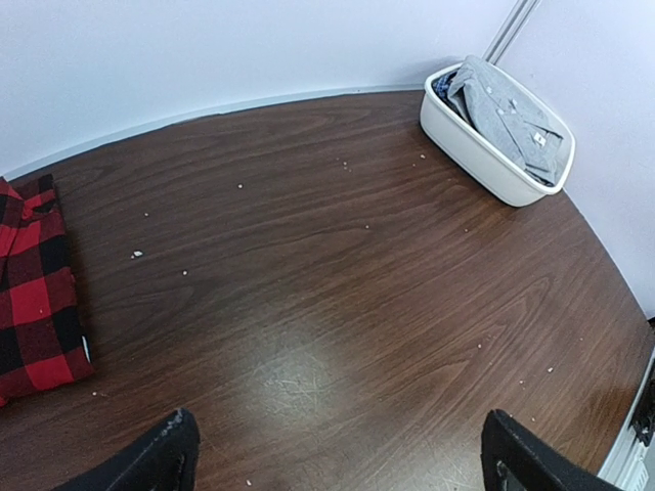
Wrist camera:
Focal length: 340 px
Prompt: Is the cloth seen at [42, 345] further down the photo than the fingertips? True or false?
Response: False.

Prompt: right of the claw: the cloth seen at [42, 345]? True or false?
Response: false

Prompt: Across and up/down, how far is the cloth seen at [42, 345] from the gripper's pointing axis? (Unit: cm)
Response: 24.7 cm to the left / 6.7 cm down.

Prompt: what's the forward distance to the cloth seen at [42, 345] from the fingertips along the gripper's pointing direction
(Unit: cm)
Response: About 9.4 cm.

